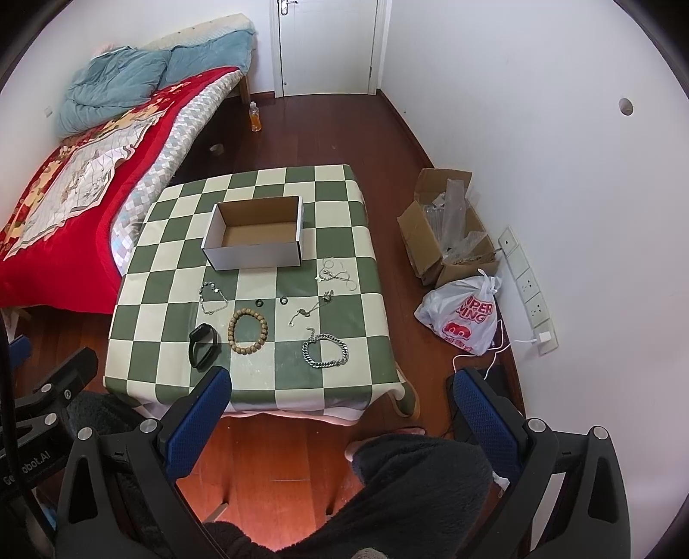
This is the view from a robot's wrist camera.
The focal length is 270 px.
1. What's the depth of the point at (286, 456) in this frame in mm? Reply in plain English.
Looks like 699 millimeters.
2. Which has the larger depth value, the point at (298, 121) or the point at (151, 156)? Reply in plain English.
Looks like the point at (298, 121).
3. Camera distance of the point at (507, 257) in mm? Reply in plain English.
Estimated at 811 millimeters.
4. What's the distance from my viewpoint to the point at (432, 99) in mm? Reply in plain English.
Approximately 1131 millimeters.
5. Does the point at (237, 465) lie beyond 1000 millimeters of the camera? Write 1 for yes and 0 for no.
0
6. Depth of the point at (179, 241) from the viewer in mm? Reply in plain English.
It's roughly 520 millimeters from the lens.
